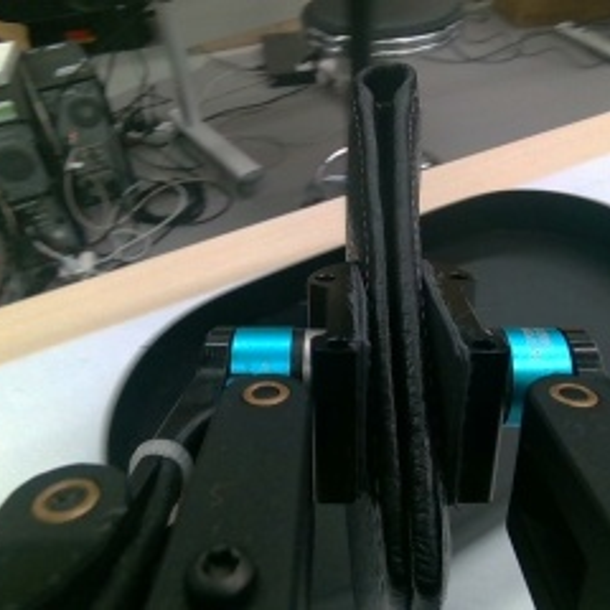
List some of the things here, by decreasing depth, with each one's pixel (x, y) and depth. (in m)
- black electronic device: [291, 59]; 2.110 m
- black electronic device: [69, 92]; 1.326 m

